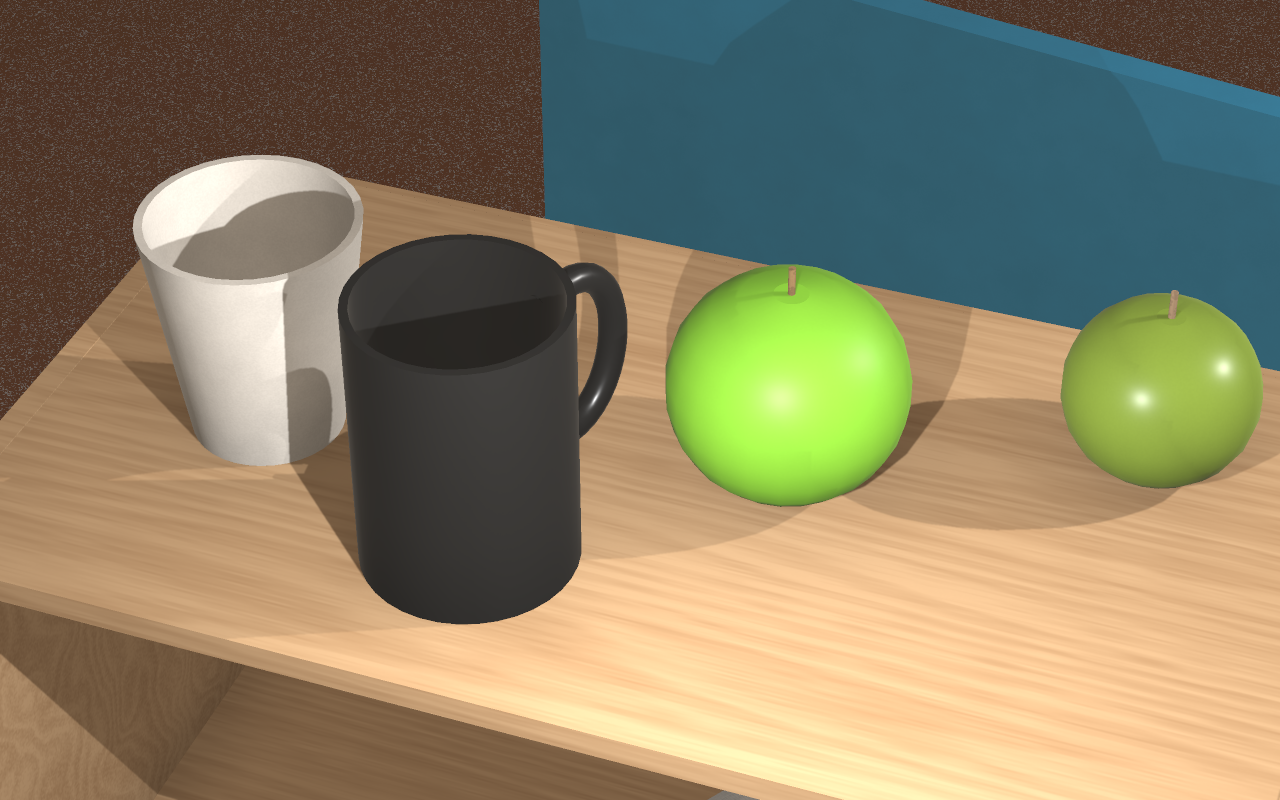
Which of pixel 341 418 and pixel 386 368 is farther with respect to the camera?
pixel 341 418

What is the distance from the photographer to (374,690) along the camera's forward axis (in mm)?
910

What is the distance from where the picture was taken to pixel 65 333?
3181mm

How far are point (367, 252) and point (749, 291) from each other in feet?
0.672

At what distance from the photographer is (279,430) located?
978 millimetres

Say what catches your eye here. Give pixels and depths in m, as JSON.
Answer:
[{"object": "mug", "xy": [471, 437], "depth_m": 0.878}]

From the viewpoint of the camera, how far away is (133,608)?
93.2cm

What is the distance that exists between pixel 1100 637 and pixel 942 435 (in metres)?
0.112

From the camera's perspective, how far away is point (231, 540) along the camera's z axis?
0.958m

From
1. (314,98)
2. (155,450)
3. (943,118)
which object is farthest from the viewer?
(314,98)

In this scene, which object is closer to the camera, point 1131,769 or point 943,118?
point 1131,769

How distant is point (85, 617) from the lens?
36.95 inches

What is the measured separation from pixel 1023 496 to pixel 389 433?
22.9cm

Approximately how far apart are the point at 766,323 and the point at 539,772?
33.2cm

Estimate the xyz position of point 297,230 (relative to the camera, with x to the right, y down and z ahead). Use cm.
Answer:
(-12.0, -5.9, 99.7)

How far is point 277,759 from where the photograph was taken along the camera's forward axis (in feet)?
3.938

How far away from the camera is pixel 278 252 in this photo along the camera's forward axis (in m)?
1.003

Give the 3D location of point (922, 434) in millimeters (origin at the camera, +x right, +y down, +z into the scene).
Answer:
(99, 12, 1002)
